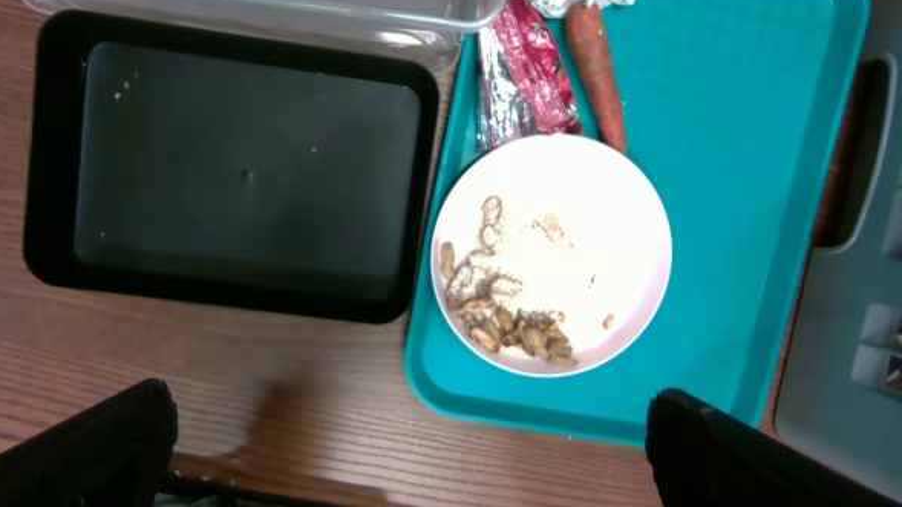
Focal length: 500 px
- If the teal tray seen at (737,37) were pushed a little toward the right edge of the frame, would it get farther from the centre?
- yes
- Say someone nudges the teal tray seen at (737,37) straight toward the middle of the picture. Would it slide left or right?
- left
